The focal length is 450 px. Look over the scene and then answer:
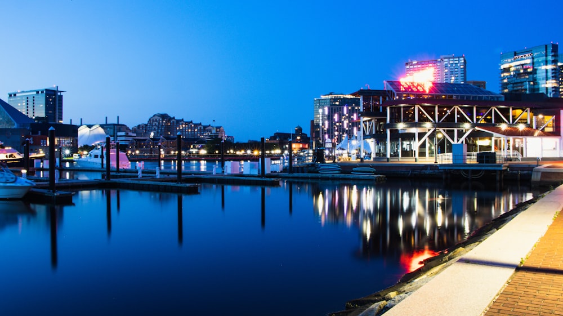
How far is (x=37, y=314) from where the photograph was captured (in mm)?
10234

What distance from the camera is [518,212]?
19125mm

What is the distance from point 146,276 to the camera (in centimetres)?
1304

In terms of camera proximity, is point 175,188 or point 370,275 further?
point 175,188

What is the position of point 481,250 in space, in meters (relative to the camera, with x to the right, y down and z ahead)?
(4.41, 2.05, 9.95)

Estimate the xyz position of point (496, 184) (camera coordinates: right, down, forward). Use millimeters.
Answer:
(19606, 2415, 41250)

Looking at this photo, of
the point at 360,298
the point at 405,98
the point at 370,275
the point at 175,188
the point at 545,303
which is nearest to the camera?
the point at 545,303

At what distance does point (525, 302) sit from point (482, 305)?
2.38ft

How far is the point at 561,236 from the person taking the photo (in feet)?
36.8

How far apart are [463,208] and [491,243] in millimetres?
17298

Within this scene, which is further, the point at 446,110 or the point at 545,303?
the point at 446,110

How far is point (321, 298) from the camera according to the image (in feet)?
35.8

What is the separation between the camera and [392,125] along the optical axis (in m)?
56.3

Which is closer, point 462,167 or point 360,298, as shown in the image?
point 360,298

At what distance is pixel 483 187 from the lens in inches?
1544

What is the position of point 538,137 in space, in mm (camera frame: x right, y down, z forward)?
(31174, -2527, 54812)

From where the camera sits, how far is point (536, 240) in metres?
10.7

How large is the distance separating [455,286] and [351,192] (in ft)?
96.9

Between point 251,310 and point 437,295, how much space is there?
4733 millimetres

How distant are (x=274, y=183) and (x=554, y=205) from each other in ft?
92.6

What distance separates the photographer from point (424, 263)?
13742 mm

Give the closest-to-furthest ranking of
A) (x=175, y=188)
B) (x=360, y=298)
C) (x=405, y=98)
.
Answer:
1. (x=360, y=298)
2. (x=175, y=188)
3. (x=405, y=98)

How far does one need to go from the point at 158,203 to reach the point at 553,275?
2601 centimetres
